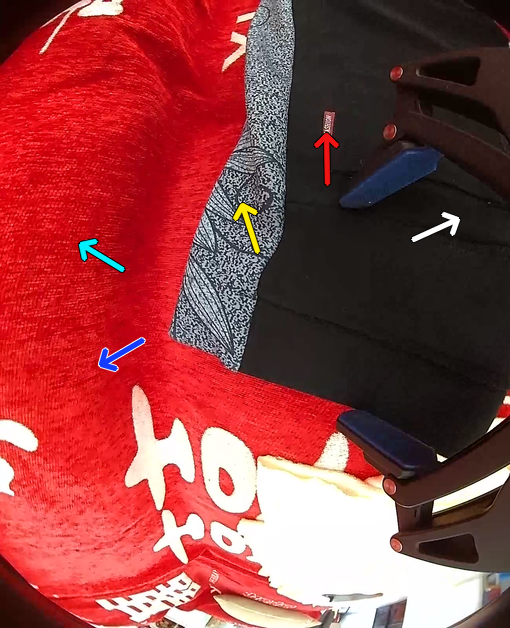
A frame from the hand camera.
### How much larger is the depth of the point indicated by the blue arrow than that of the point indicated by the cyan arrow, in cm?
3

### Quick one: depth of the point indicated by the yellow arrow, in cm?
13

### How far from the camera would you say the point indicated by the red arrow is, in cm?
11

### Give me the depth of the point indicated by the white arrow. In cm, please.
9

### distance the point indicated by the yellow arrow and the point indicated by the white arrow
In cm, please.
12

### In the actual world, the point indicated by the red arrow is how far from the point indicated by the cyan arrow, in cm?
17

